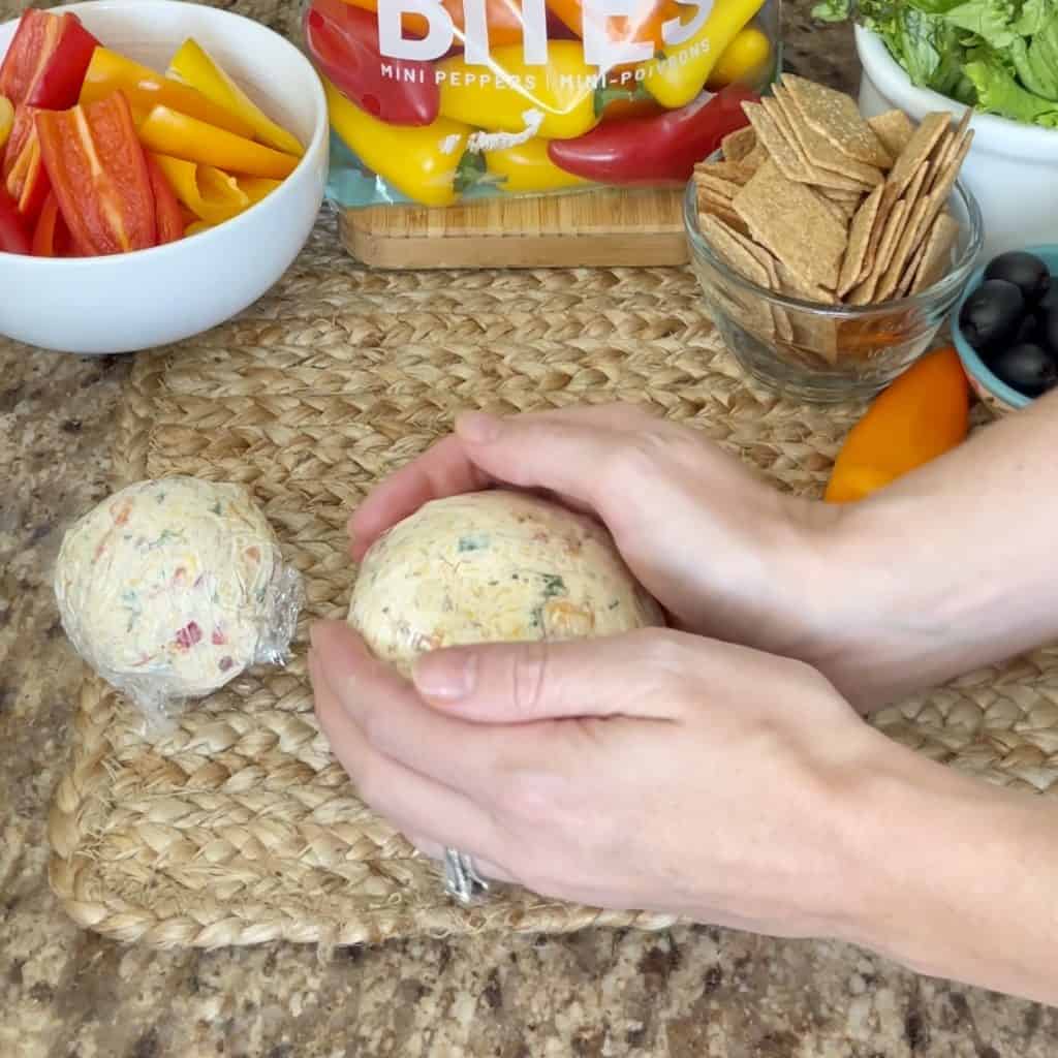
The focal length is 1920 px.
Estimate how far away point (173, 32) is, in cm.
77.5
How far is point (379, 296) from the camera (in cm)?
77.6
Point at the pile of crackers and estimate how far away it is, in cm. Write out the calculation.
Position in the image: (832, 199)
Edges: (698, 204), (951, 194)
Apparent size = √((951 − 698)² + (204 − 194)²) = 253 px
Actual size ≈ 9.0 cm
Distance = focal length × actual size ÷ apparent size = 1920 × 9.0 ÷ 253 = 68.3 cm
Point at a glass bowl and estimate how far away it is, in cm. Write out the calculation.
Position in the image: (828, 329)
Edges: (717, 324), (951, 310)
Apparent size = √((951 − 717)² + (324 − 310)²) = 234 px
Actual size ≈ 8.5 cm
Distance = focal length × actual size ÷ apparent size = 1920 × 8.5 ÷ 234 = 69.7 cm
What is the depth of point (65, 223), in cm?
71.5
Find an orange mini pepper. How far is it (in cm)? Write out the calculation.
Position in the image: (904, 428)
Edges: (830, 501), (962, 365)
Apparent size = √((962 − 830)² + (501 − 365)²) = 190 px
Actual size ≈ 6.9 cm
Distance = focal length × actual size ÷ apparent size = 1920 × 6.9 ÷ 190 = 69.7 cm
